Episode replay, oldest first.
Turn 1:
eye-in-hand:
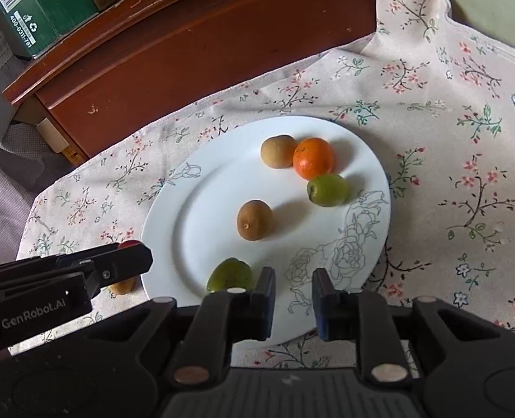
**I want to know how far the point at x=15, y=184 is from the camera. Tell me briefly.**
The point at x=15, y=184 sits about 0.509 m away.

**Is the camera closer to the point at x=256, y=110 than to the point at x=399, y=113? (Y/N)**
N

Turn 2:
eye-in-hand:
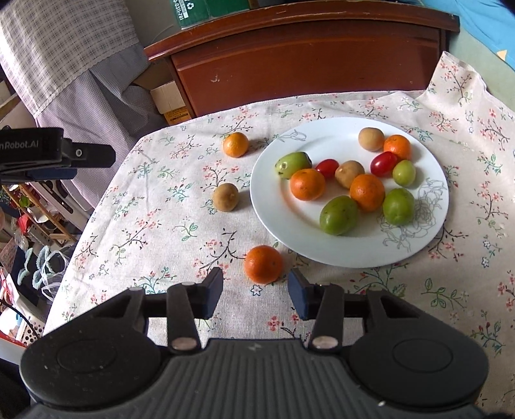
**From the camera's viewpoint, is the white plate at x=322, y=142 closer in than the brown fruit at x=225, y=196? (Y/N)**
N

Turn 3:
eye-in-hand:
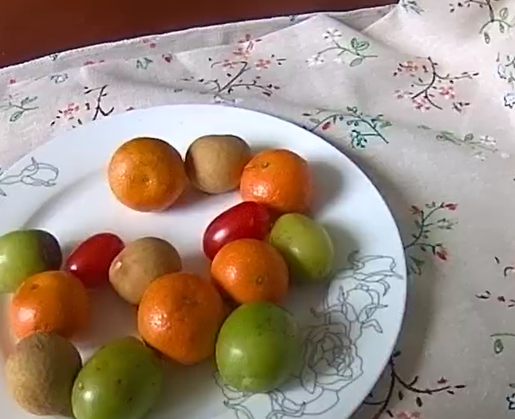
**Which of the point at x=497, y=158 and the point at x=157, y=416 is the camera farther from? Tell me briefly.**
The point at x=497, y=158 is deeper.

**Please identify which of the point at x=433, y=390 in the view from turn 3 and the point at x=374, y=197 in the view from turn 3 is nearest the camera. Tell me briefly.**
It looks like the point at x=433, y=390 in the view from turn 3 is nearer.

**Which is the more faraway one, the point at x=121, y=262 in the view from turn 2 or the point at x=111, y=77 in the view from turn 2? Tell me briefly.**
I think the point at x=111, y=77 in the view from turn 2.

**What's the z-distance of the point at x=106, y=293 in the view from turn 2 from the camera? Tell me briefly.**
I'd say 0.217 m.

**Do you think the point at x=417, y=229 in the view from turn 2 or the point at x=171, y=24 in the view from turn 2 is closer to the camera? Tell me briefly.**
The point at x=417, y=229 in the view from turn 2 is closest.

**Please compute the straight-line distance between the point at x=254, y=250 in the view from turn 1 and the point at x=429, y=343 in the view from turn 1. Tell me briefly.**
About 0.181 m.

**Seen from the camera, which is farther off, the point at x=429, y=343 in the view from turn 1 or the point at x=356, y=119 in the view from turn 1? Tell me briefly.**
Looks like the point at x=356, y=119 in the view from turn 1.

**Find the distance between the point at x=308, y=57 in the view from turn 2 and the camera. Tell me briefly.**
Estimated at 0.289 m.

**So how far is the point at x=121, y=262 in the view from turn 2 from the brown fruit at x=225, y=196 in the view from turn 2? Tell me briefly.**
About 0.143 m.

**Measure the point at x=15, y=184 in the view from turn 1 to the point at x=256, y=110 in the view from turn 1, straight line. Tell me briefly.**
Close to 0.488 m.

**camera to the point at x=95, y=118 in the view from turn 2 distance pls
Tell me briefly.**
The camera is 0.450 m from the point at x=95, y=118 in the view from turn 2.

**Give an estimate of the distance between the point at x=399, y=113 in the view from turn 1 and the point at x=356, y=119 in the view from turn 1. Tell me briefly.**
It's about 0.038 m.

